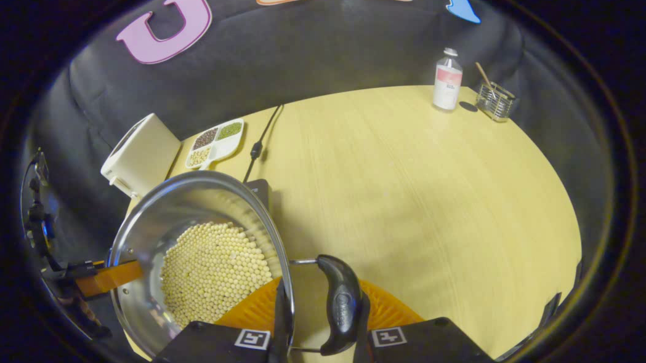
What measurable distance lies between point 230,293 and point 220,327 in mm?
130

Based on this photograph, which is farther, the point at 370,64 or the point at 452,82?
the point at 370,64

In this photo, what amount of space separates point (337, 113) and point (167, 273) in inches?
19.22

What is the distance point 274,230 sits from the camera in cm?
12.9

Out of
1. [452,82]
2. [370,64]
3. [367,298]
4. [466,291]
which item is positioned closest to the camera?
[367,298]

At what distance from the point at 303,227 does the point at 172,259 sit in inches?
7.98

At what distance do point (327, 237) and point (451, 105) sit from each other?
44.2 centimetres

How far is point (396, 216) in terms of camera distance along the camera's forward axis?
26.2 centimetres

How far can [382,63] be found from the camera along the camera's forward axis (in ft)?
1.404

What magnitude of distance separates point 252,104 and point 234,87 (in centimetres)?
8.3

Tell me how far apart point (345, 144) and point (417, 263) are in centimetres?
26.4

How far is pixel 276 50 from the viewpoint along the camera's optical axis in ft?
1.193

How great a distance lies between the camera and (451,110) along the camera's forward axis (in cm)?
39.8

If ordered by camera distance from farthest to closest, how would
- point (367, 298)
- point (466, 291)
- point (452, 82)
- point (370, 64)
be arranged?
point (370, 64)
point (452, 82)
point (466, 291)
point (367, 298)

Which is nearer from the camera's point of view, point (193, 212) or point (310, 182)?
point (193, 212)

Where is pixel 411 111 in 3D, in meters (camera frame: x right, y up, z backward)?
(0.210, 0.195, -0.413)

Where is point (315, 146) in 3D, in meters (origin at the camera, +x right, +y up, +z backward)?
(-0.014, 0.079, -0.383)

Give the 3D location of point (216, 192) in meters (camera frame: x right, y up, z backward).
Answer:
(-0.113, -0.012, -0.189)

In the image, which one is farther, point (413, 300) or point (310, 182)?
point (310, 182)

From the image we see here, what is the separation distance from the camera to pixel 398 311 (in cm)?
8.0

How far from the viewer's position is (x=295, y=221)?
28.5cm

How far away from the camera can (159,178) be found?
35.1cm

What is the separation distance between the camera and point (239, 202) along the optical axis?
180mm
